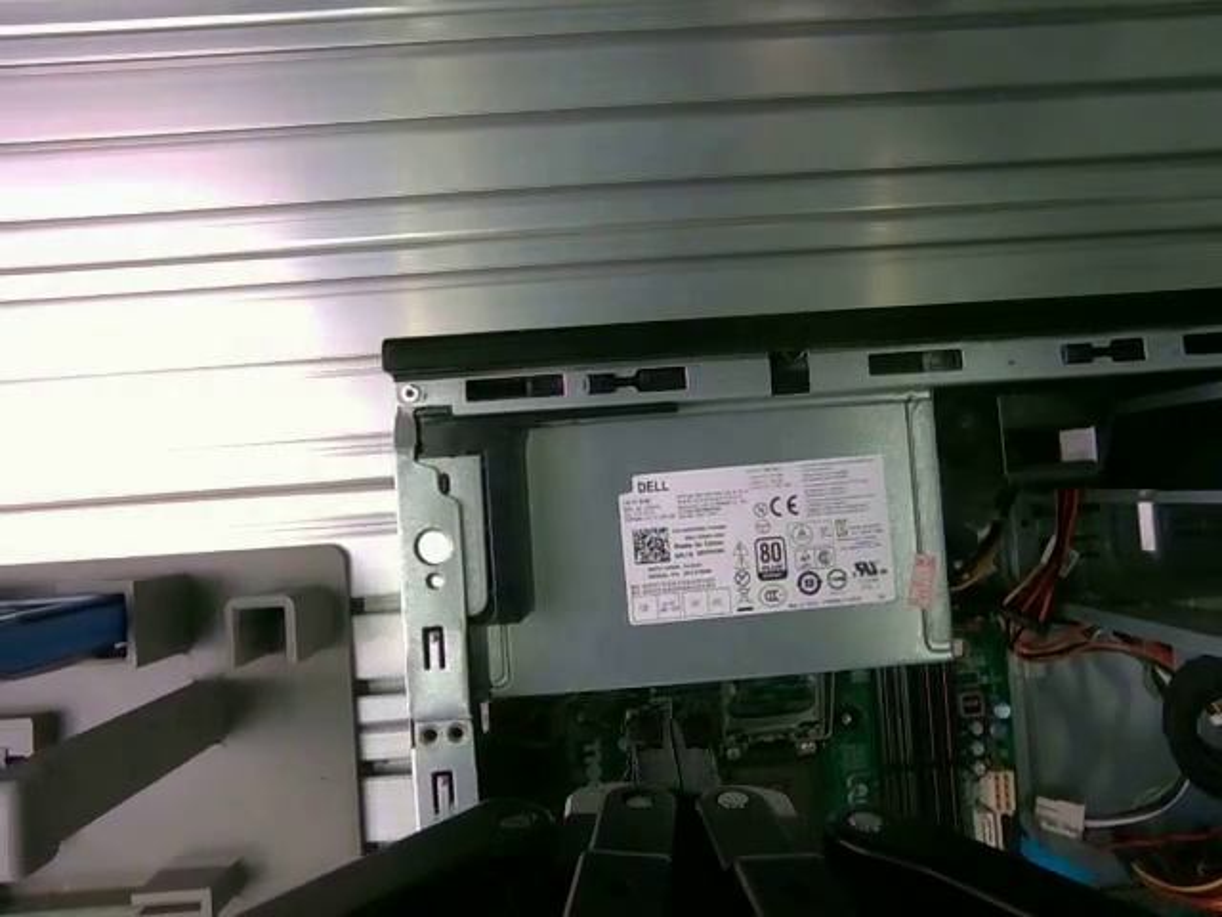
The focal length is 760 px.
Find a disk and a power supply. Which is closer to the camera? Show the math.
Disk: pixel (56, 633), depth: about 28.4 cm
Power supply: pixel (726, 554), depth: about 21.6 cm
Comparison: 21.6 < 28.4
Answer: power supply
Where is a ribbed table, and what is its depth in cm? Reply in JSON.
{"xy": [575, 155], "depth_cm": 38.0}
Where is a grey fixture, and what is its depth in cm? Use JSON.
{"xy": [193, 767], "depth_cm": 35.7}
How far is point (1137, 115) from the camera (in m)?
0.388
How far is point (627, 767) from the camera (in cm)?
34.4
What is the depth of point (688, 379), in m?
0.208
